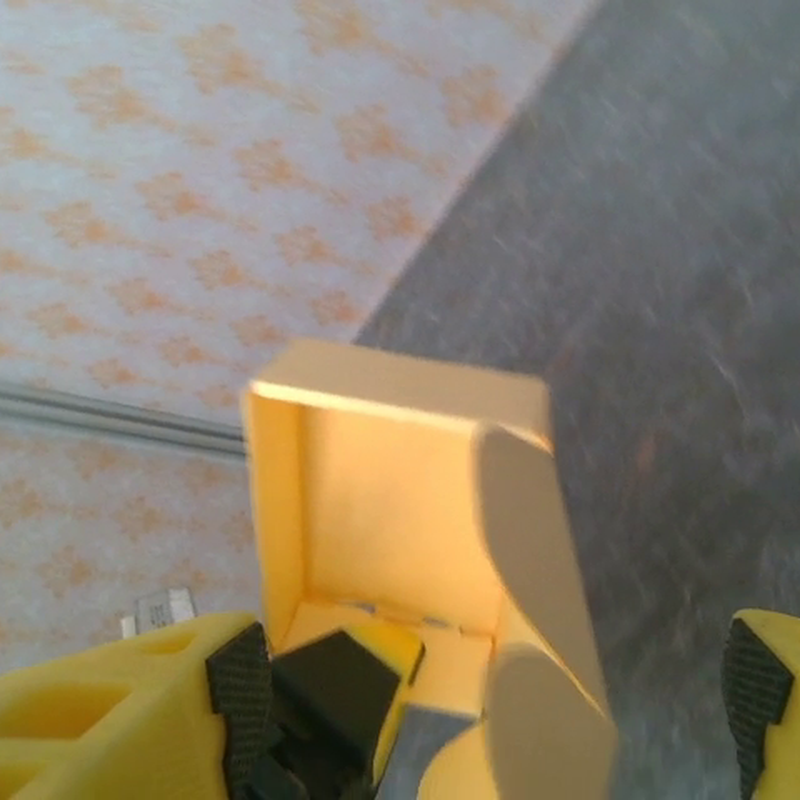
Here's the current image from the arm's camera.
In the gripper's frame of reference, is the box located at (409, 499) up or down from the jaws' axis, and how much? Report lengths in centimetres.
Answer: Down: 9.0 centimeters.
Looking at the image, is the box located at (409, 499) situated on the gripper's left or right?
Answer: Left.
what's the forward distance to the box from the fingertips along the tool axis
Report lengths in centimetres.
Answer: 16.3 centimeters.
